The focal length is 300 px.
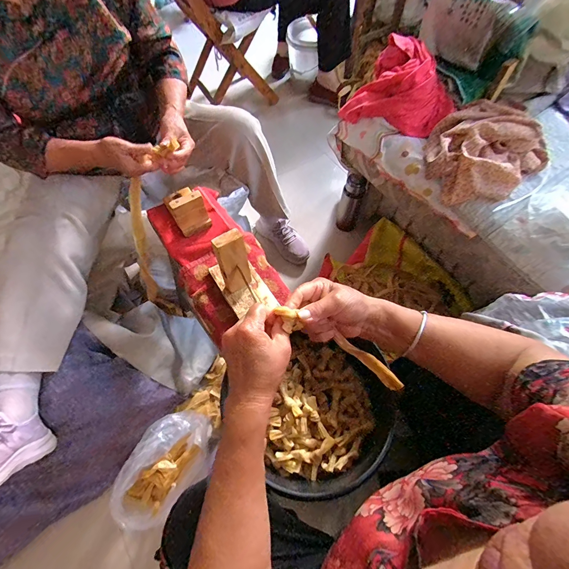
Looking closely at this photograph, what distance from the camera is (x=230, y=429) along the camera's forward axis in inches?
12.55

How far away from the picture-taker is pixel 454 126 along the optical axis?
705 millimetres

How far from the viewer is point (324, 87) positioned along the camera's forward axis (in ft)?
4.681

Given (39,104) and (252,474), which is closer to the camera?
(252,474)

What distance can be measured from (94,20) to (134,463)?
0.927 m

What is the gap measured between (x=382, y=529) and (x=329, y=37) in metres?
1.770

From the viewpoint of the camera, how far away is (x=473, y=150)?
0.660 metres

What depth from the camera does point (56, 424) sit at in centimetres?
64.9

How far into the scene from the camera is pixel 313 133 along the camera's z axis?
1.429 m

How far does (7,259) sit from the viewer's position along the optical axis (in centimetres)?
60.8

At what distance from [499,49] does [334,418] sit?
0.934 meters

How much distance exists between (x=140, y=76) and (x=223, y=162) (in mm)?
251

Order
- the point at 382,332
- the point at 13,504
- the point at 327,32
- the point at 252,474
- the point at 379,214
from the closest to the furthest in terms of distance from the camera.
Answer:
the point at 252,474, the point at 382,332, the point at 13,504, the point at 379,214, the point at 327,32

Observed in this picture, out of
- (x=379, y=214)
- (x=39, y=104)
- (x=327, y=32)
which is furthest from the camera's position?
(x=327, y=32)

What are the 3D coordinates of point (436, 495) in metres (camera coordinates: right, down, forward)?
(0.138, 0.192, 0.275)

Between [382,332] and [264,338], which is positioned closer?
[264,338]

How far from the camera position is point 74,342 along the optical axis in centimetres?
67.4

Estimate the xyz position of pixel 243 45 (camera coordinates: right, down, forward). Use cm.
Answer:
(-18.1, -105.5, 133.2)

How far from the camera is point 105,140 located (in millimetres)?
573

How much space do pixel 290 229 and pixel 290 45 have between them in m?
1.040

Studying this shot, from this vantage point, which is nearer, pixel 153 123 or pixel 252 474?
pixel 252 474

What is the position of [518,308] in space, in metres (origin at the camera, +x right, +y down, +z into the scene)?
(0.459, 0.048, 0.592)

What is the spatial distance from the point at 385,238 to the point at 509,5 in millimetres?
592
